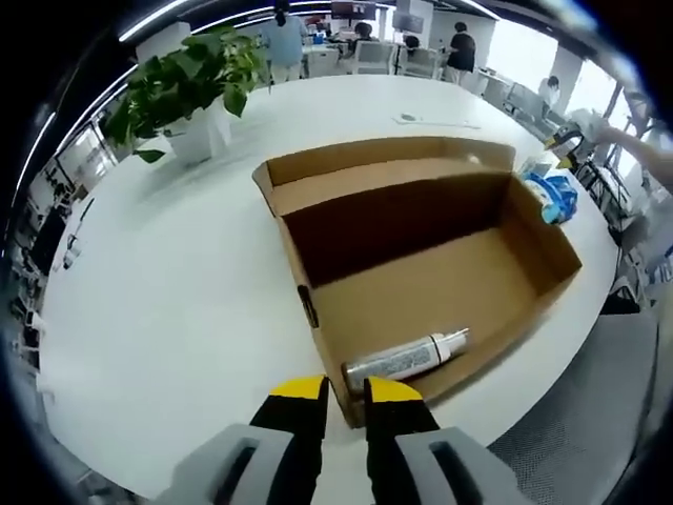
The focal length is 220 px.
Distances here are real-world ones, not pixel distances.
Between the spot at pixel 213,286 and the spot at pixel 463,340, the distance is 27.6 cm.
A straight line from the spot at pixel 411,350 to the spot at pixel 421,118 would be 54.8 cm long.
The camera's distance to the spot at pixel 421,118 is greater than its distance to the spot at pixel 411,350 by 26.8 cm.
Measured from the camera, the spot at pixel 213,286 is 23.1 cm away.
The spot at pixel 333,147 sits 27.5 cm from the camera.
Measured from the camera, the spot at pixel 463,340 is 18.0 cm away.
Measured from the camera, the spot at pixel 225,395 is 17.6 cm away.
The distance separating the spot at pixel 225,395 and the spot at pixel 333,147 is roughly 33.3 cm.
